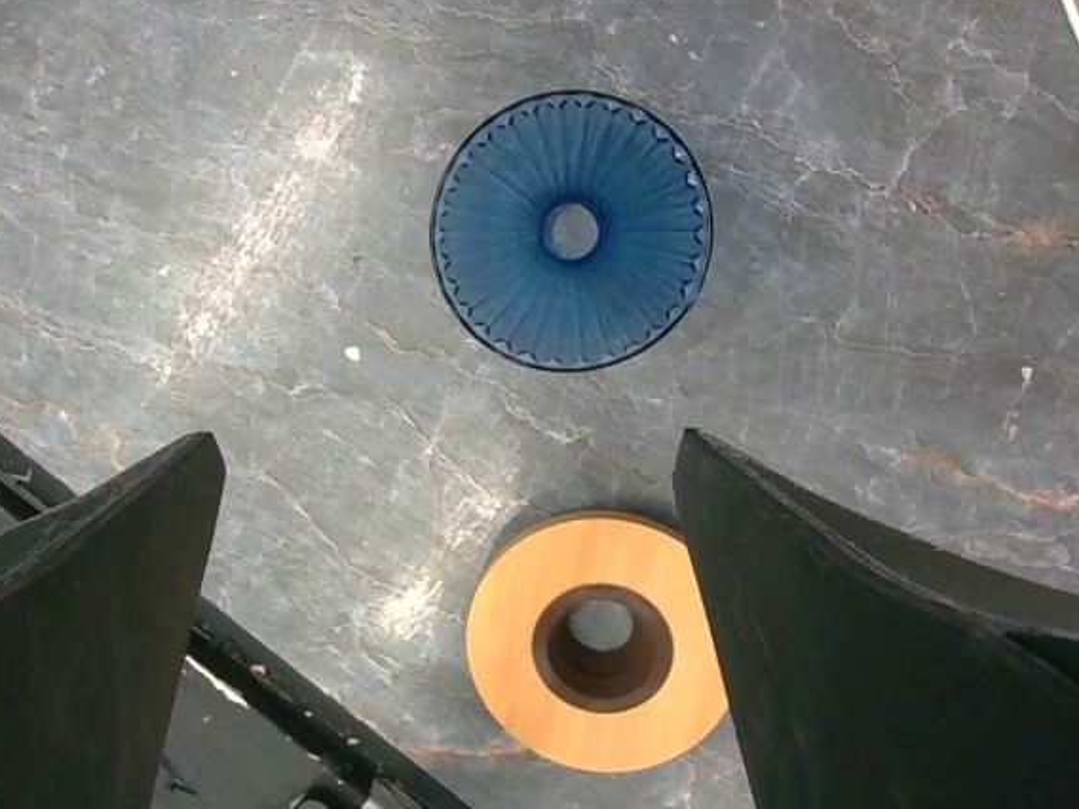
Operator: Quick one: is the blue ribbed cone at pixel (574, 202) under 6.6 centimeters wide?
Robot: No
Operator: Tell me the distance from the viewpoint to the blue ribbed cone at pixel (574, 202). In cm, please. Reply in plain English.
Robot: Depth: 34.8 centimeters.
